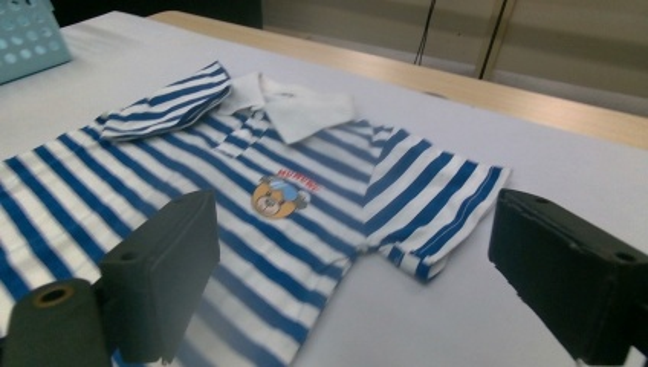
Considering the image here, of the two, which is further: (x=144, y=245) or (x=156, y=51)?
(x=156, y=51)

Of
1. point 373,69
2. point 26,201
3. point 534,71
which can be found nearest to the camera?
point 26,201

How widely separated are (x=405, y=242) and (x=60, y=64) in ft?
1.508

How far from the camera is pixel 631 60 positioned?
1.025m

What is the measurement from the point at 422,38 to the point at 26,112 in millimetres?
1299

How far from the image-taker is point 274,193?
227 millimetres

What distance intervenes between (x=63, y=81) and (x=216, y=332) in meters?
0.367

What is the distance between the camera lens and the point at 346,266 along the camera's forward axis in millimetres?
185

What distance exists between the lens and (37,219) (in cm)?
21.6

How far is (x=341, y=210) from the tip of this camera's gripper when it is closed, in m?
0.104

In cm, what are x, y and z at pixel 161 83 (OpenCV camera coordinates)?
(-17.6, -10.7, 35.7)

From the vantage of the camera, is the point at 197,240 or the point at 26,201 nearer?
the point at 197,240

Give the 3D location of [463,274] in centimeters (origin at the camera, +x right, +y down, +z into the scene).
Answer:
(7.7, 5.0, 18.1)

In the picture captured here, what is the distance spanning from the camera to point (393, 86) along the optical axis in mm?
338

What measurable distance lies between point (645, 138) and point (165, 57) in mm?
510

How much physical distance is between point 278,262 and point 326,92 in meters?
0.199

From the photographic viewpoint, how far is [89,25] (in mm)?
506

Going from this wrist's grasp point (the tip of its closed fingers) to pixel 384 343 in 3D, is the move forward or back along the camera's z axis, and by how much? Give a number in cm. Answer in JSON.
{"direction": "forward", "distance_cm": 4.5}

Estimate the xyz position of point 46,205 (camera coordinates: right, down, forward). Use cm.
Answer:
(-18.9, 1.6, 22.5)

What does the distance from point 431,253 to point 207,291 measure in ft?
0.408

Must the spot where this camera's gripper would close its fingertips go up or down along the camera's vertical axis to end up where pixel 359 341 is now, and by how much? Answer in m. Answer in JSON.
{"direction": "down", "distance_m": 0.069}

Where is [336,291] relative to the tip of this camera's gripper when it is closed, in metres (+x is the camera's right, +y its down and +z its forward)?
(-0.002, 0.051, 0.065)

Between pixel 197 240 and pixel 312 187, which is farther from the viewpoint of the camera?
pixel 312 187

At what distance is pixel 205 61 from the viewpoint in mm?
396

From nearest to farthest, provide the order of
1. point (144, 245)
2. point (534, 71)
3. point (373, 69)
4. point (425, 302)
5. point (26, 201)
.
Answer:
point (144, 245)
point (425, 302)
point (26, 201)
point (373, 69)
point (534, 71)

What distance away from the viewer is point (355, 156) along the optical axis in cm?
24.9

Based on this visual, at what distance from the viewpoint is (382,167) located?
9.57 inches
